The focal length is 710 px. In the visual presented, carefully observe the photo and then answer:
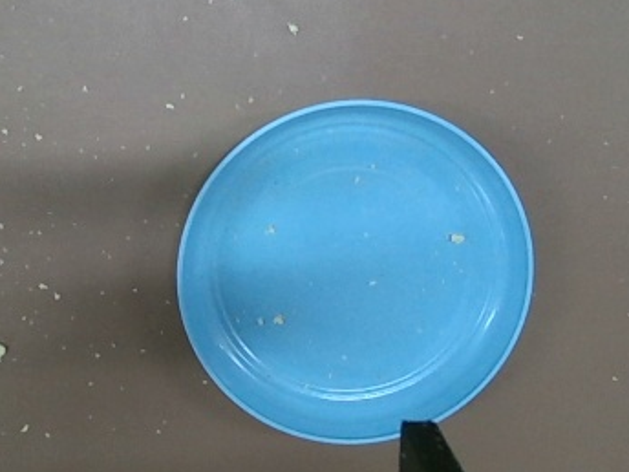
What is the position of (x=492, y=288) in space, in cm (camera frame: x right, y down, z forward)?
(10.2, 2.9, 42.7)

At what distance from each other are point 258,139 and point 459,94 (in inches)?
4.78

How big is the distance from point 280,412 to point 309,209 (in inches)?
4.69

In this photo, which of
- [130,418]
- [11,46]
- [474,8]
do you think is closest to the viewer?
[11,46]

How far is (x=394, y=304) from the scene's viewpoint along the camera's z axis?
1.409 ft

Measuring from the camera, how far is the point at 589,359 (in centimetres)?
46.3

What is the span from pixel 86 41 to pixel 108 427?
230 millimetres

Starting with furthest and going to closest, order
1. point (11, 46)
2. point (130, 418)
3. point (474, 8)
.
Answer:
point (130, 418)
point (474, 8)
point (11, 46)

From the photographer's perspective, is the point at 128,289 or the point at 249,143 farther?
the point at 128,289

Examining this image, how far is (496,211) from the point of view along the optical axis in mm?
414

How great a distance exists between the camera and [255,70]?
1.285 feet

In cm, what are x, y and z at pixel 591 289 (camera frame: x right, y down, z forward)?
(16.6, 3.1, 45.2)

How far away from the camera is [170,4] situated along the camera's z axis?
0.376 metres

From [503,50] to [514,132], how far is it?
0.048 metres

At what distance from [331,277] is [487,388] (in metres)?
0.124

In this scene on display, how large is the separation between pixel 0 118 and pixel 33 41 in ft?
0.155

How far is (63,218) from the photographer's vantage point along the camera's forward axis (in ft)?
1.298

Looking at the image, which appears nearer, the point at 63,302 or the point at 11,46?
the point at 11,46

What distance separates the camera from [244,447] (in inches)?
17.52

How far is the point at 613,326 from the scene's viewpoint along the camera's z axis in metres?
0.460

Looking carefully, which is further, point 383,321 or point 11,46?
point 383,321

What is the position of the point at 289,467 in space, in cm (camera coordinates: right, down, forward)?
(-1.6, 14.2, 45.2)

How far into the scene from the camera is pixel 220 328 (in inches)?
16.24
